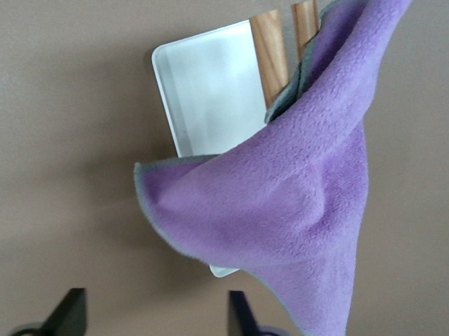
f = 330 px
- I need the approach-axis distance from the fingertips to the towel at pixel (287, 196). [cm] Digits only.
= 3.6
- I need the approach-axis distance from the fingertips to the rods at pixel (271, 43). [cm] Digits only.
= 1.8
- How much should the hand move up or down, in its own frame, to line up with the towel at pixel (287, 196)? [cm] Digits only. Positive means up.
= 5.6
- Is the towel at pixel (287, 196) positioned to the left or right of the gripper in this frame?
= right
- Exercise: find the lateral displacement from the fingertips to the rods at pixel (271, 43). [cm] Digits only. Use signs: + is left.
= -5.8
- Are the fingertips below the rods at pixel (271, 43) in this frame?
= yes
